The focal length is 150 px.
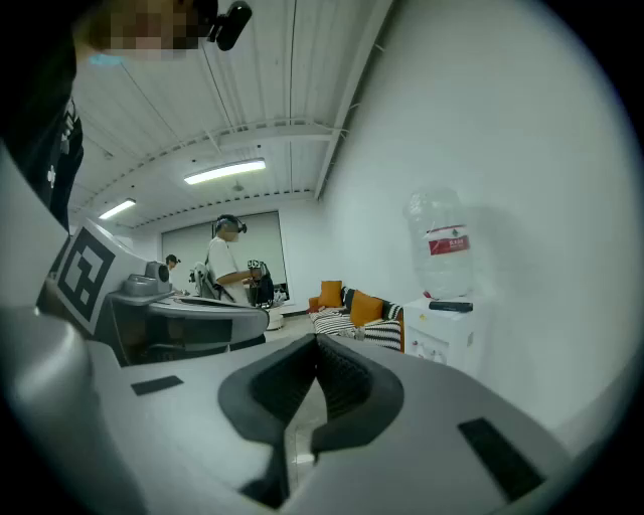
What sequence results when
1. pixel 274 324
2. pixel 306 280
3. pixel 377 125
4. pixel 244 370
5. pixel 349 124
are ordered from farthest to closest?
pixel 306 280
pixel 274 324
pixel 349 124
pixel 377 125
pixel 244 370

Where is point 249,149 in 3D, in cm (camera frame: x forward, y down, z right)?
(172.0, -151.8, -99.6)

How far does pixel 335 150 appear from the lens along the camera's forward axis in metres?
2.04

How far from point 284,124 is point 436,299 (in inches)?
86.91

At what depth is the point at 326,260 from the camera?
3.26m

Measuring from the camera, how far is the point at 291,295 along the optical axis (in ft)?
10.57

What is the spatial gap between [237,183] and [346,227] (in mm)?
1821

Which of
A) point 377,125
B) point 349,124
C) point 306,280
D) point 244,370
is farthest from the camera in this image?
point 306,280

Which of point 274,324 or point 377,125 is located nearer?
point 377,125

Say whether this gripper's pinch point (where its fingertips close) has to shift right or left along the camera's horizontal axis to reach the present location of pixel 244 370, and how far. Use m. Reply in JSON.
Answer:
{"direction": "left", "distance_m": 0.028}

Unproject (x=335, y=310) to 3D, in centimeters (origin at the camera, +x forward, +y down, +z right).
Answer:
(218.8, 76.8, 21.7)

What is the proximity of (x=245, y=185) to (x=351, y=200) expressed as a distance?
7.005 feet

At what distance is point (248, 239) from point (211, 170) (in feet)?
6.27

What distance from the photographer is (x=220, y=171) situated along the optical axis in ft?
5.23

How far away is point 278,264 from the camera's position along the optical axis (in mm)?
3338

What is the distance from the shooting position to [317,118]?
4.665ft

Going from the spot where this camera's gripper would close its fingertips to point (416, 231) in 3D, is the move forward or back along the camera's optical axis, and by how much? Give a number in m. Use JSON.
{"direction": "forward", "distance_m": 0.499}

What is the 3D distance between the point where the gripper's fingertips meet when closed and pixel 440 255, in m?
0.63

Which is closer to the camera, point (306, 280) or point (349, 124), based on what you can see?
point (349, 124)

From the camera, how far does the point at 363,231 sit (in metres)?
1.69

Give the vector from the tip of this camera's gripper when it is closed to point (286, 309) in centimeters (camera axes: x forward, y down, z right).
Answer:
(307.5, 105.2, -75.2)

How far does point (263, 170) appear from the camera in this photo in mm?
2287

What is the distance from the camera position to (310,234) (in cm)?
327.7

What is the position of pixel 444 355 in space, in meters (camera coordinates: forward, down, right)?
(0.440, 0.382, 0.486)

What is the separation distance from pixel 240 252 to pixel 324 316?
2437mm

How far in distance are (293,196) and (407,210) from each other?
3.08 meters
